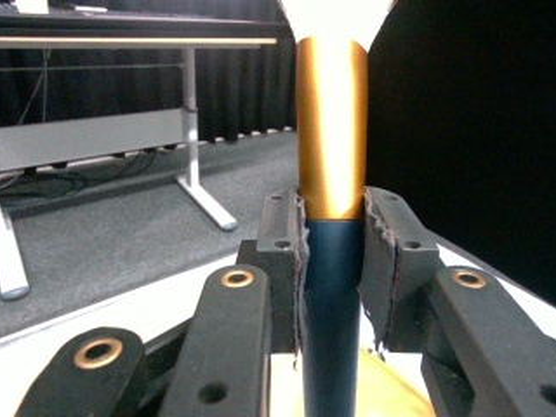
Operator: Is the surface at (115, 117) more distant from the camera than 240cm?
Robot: no
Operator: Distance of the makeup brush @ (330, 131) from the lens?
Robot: 9.7cm
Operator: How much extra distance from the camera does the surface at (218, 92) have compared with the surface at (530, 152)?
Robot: 160.6cm
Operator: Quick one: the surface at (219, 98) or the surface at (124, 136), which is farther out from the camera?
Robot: the surface at (219, 98)
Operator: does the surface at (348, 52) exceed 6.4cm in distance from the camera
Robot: yes
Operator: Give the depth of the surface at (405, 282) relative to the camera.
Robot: 7.6cm
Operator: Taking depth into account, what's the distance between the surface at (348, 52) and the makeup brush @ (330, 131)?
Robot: 2.0cm
